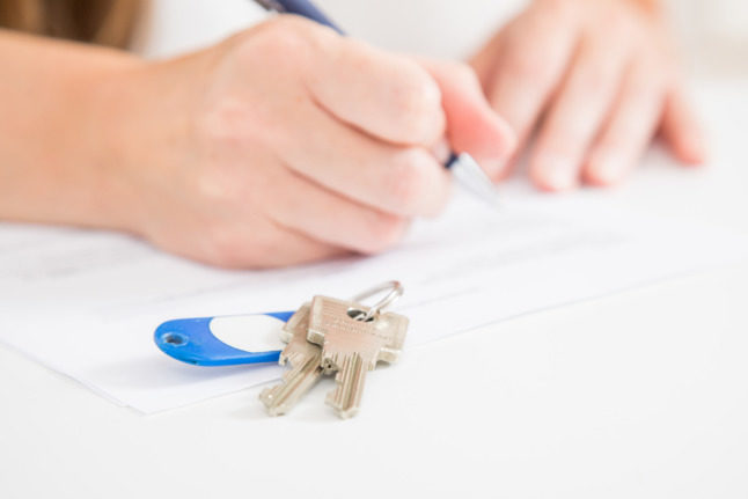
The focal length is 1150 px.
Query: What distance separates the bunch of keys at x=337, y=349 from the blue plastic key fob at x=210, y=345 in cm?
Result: About 4cm.
